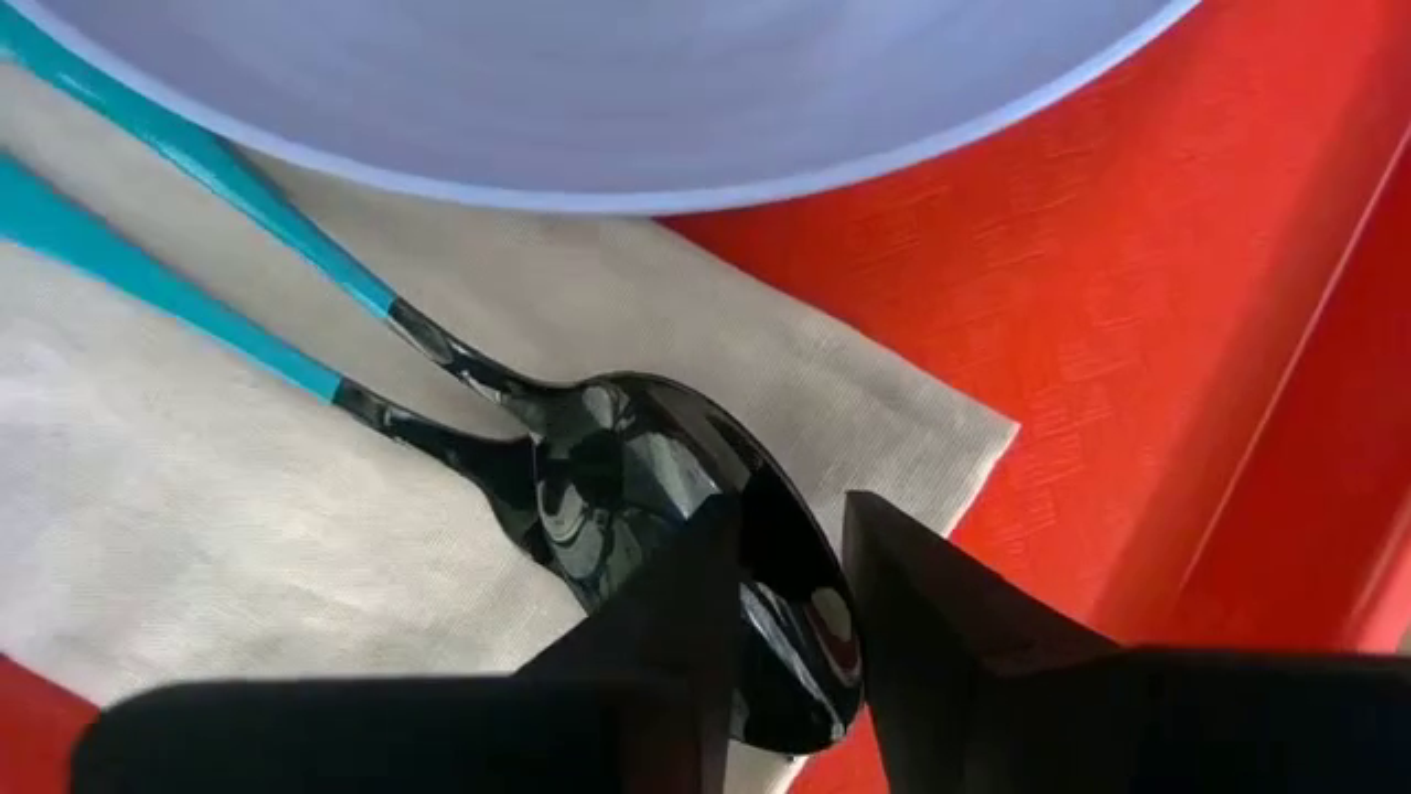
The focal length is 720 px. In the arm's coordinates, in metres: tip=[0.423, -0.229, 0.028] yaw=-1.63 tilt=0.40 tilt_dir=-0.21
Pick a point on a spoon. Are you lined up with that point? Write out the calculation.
Spoon: at (640, 444)
Going straight down, the gripper lands at: (786, 519)
Error right in the picture ~ -0.023 m
Error up in the picture ~ 0.012 m
Picture right, in the arm's axes = (cos(yaw), sin(yaw)) = (cos(-1.63), sin(-1.63)) = (-0.059, -0.998)
Picture up, in the arm's axes = (-sin(yaw), cos(yaw)) = (0.998, -0.059)
Move = error right * picture right + error up * picture up = -0.023 * (-0.059, -0.998) + 0.012 * (0.998, -0.059) = (0.013, 0.022) m
New position = tip + move = (0.423, -0.229) + (0.013, 0.022) = (0.436, -0.207) m
Distance to move = sqrt(0.013**2 + 0.022**2) = 0.026 m
Lined up (within 0.02 m)? 0.026 >= 0.02, so no
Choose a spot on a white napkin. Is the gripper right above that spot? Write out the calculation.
White napkin: at (237, 541)
Going straight down, the gripper lands at: (786, 519)
Error right in the picture ~ -0.093 m
Error up in the picture ~ -0.006 m
Picture right, in the arm's axes = (cos(yaw), sin(yaw)) = (cos(-1.63), sin(-1.63)) = (-0.059, -0.998)
Picture up, in the arm's axes = (-sin(yaw), cos(yaw)) = (0.998, -0.059)
Move = error right * picture right + error up * picture up = -0.093 * (-0.059, -0.998) + (-0.006) * (0.998, -0.059) = (-0.001, 0.093) m
New position = tip + move = (0.423, -0.229) + (-0.001, 0.093) = (0.422, -0.136) m
Distance to move = sqrt((-0.001)**2 + 0.093**2) = 0.093 m
Lined up (within 0.02 m)? 0.093 >= 0.02, so no
